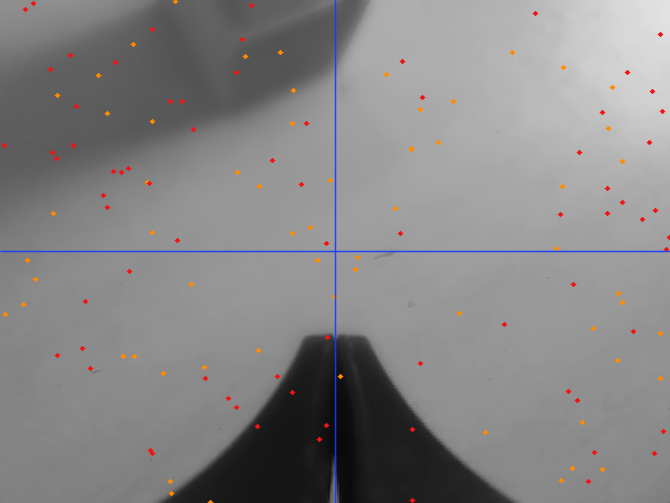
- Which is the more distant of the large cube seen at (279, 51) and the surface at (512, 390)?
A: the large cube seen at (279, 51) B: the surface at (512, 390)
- B: the surface at (512, 390)
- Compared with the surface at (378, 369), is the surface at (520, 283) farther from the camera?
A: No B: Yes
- B: Yes
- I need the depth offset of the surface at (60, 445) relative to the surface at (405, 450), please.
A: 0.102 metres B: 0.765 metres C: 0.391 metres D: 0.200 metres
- D: 0.200 metres
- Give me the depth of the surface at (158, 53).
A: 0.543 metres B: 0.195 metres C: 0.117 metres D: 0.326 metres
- D: 0.326 metres
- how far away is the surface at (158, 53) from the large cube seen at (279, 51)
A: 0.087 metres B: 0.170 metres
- A: 0.087 metres
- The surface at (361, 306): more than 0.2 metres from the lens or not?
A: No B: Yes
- B: Yes
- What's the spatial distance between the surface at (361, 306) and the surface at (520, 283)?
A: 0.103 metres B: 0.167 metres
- A: 0.103 metres
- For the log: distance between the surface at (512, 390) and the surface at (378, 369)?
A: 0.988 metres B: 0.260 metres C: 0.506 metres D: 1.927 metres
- B: 0.260 metres
